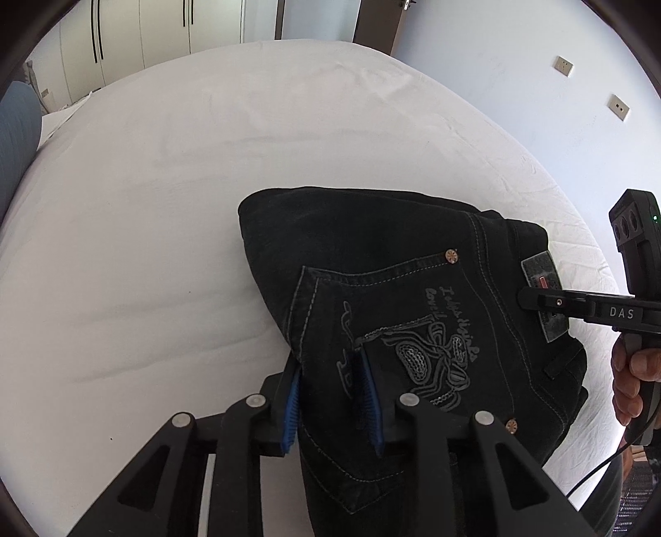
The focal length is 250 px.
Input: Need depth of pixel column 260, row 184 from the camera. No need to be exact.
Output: 0.20 m.
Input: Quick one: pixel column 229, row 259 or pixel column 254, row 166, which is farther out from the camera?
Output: Pixel column 254, row 166.
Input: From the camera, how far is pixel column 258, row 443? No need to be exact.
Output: 0.06 m.
